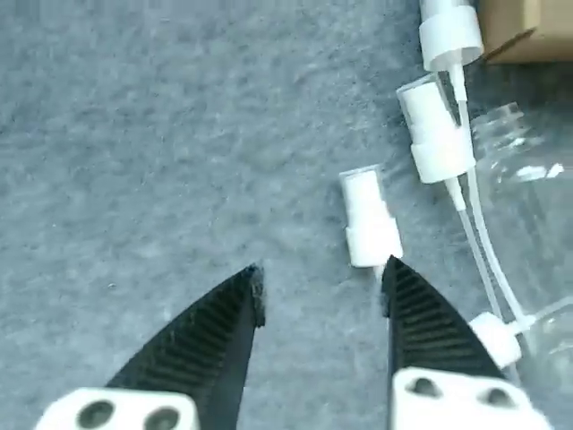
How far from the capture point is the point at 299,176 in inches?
7.35

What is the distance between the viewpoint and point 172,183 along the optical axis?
7.52 inches

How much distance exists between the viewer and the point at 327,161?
0.185 m

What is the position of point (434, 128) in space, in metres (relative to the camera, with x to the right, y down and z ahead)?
(0.060, -0.035, 0.163)

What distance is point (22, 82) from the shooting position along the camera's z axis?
0.190m

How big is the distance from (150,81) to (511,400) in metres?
0.179

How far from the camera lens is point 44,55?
18.8 centimetres

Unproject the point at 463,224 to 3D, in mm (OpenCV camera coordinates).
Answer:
(81, 4, 185)

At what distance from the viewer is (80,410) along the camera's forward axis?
72 millimetres

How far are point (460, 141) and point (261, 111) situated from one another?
0.086 metres

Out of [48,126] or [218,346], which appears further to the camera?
[48,126]

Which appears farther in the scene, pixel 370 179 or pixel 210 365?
pixel 370 179

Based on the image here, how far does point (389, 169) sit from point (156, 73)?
4.54 inches

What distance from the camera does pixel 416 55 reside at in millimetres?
177

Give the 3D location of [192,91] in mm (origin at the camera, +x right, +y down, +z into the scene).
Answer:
(-43, -56, 185)

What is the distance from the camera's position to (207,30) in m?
0.182

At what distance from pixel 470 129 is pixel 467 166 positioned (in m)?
0.025

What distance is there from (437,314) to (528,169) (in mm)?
113

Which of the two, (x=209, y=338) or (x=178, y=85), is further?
(x=178, y=85)

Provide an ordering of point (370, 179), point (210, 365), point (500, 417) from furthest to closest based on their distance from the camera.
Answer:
point (370, 179), point (210, 365), point (500, 417)

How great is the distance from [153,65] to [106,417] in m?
0.156

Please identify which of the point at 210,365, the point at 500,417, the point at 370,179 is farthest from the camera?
the point at 370,179

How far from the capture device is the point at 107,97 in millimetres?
188
